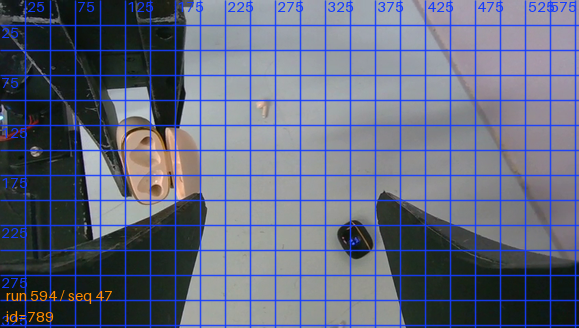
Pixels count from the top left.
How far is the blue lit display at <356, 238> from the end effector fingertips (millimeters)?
about 309 mm
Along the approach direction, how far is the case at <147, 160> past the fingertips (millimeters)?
about 29 mm
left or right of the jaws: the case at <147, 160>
left
